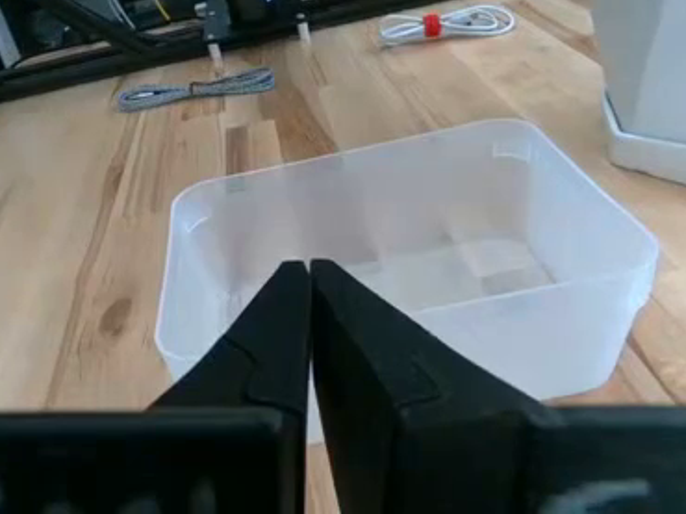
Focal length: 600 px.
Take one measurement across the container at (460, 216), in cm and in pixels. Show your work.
Actual span ≈ 20.8 cm
Opposite edges: (169, 239), (655, 266)
Span in the image = √((655 - 169)² + (266 - 239)²) = 487 px
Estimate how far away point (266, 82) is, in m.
0.62
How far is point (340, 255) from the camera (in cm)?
35.5
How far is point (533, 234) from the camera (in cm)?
32.9
